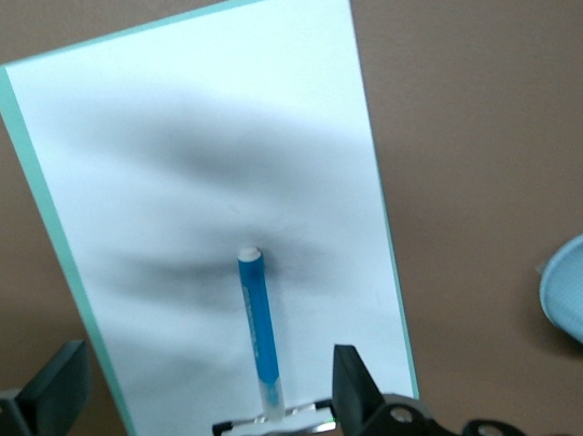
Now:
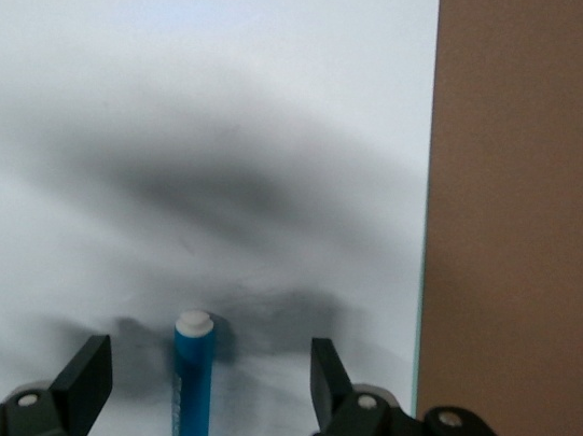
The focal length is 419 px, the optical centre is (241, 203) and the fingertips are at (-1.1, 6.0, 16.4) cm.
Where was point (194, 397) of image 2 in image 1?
[258, 301]
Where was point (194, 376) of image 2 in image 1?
[255, 287]
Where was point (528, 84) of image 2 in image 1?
[421, 66]
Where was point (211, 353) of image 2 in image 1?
[263, 272]
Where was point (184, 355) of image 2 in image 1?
[246, 275]
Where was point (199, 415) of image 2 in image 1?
[264, 312]
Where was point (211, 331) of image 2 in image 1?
[260, 257]
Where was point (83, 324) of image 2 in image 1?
[178, 259]
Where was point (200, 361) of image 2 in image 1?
[257, 278]
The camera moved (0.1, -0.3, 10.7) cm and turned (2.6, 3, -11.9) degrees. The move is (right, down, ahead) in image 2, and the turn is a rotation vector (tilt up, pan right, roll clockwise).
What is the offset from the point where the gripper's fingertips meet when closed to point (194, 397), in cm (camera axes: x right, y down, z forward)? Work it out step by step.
Same point in image 1: (258, 301)
Lens distortion: small
Without the rotation = (258, 301) rotated by (-2.6, -3, 11.9) degrees = (213, 320)
Disparity in y = 320 - 397 = -77 px
Pixels from centre = 320 - 203 = 117 px
Depth = (focal length * move down - pixels from centre * move ahead) / disparity = (419 * (-0.3) - 117 * 10.7) / (-77) = (-125.7 - 1251.9) / (-77) = -1377.6 / (-77) = 17.9 cm
Right of the camera = (x - centre x) * depth / focal length = (194 - 241) * 17.9 / 419 = -2.0 cm
Down from the camera = (y - centre y) * depth / focal length = (397 - 203) * 17.9 / 419 = 8.3 cm
From the fingertips = (right, down, depth) - fingertips = (-2.0, 8.3, 17.9) - (-1.1, 6.0, 16.4) = (-0.9, 2.3, 1.5) cm
Would closing now pinch that exact spot? no
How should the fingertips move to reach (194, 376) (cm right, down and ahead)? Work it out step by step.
Same point in image 1: (255, 287)
Lens distortion: small
Without the rotation = (255, 287) rotated by (-2.6, -3, 11.9) degrees = (213, 306)
Disparity in y = 306 - 376 = -70 px
Pixels from centre = 306 - 203 = 103 px
Depth = (focal length * move down - pixels from centre * move ahead) / disparity = (419 * (-0.3) - 103 * 10.7) / (-70) = (-125.7 - 1102.1) / (-70) = -1227.8 / (-70) = 17.5 cm
Right of the camera = (x - centre x) * depth / focal length = (194 - 241) * 17.5 / 419 = -2.0 cm
Down from the camera = (y - centre y) * depth / focal length = (376 - 203) * 17.5 / 419 = 7.2 cm
From the fingertips = (right, down, depth) - fingertips = (-2.0, 7.2, 17.5) - (-1.1, 6.0, 16.4) = (-0.9, 1.2, 1.1) cm
Would closing now pinch that exact spot? maybe
